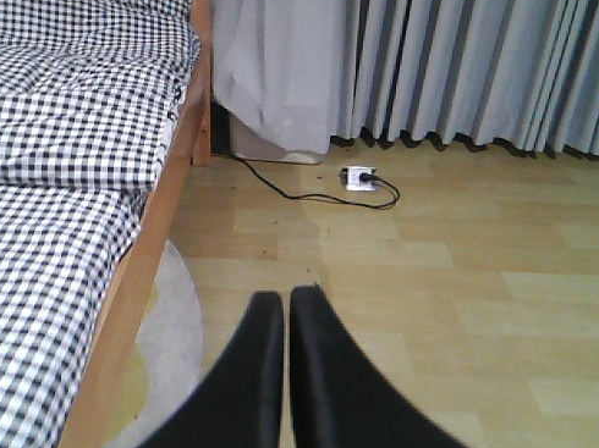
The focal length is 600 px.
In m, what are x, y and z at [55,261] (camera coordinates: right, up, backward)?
(-0.332, -0.051, -0.826)

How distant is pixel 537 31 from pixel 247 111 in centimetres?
103.9

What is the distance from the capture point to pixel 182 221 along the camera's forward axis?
5.874 ft

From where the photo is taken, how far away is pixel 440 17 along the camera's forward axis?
2023 mm

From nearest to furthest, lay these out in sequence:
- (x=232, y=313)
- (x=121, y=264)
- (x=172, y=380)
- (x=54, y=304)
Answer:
(x=54, y=304), (x=121, y=264), (x=172, y=380), (x=232, y=313)

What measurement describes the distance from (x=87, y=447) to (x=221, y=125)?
56.57 inches

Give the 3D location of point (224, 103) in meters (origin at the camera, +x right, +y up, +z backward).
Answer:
(-0.243, 0.391, -1.936)

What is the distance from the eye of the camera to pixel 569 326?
1549 millimetres

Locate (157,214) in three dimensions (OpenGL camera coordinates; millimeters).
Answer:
(-281, 19, -1193)

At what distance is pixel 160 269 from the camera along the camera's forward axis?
62.05 inches

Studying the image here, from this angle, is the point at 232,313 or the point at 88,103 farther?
the point at 232,313

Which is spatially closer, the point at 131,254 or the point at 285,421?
the point at 285,421

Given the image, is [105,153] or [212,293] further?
[212,293]

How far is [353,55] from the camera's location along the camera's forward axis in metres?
2.068

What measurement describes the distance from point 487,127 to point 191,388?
1506 millimetres

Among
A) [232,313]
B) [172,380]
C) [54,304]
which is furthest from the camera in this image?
[232,313]

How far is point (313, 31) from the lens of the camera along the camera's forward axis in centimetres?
190.2

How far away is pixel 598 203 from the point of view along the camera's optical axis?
2.070 meters

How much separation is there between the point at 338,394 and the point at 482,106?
2.289 m

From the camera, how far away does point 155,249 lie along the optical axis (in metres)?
1.219

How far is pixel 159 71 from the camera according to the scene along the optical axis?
49.26 inches

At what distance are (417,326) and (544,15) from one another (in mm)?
1234

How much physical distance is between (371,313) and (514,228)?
64.3 centimetres
